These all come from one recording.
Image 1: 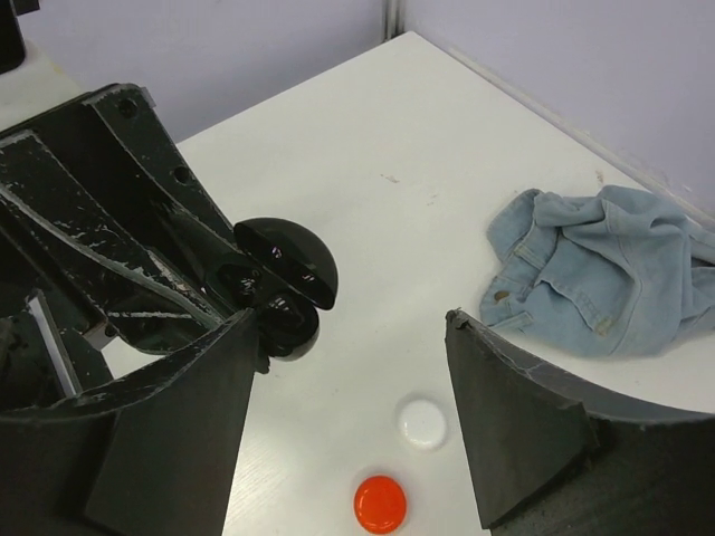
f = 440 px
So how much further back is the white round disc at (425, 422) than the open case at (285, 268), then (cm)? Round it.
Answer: 29 centimeters.
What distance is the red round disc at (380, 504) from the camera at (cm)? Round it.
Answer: 40 centimeters.
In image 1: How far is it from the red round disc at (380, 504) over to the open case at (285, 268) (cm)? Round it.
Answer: 33 centimeters.
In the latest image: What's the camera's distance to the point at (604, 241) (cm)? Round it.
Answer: 49 centimeters.
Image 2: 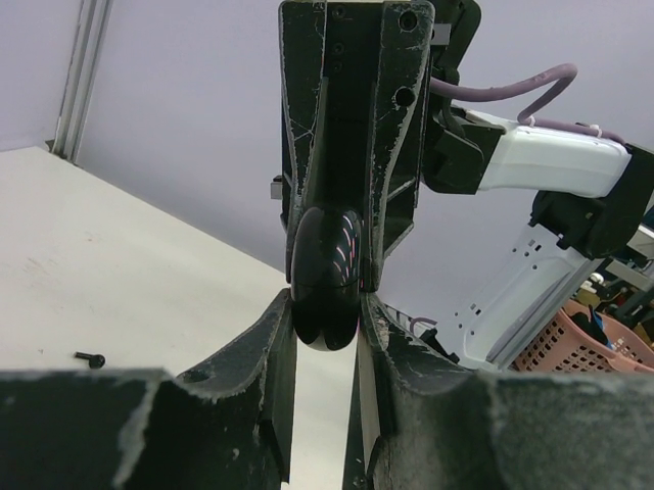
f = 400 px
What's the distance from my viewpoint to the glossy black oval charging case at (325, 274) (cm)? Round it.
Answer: 12 centimeters.
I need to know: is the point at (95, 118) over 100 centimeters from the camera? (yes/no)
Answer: No.
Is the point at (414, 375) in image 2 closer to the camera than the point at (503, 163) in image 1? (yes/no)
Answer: Yes.
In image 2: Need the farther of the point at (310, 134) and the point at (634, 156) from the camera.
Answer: The point at (634, 156).
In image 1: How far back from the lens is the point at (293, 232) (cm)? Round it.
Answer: 16 centimeters.
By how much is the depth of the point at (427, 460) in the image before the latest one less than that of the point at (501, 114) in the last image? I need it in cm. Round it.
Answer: 24 centimeters.
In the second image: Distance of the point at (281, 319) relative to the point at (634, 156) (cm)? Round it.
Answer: 43 centimeters.
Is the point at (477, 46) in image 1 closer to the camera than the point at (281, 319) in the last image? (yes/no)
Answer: No.
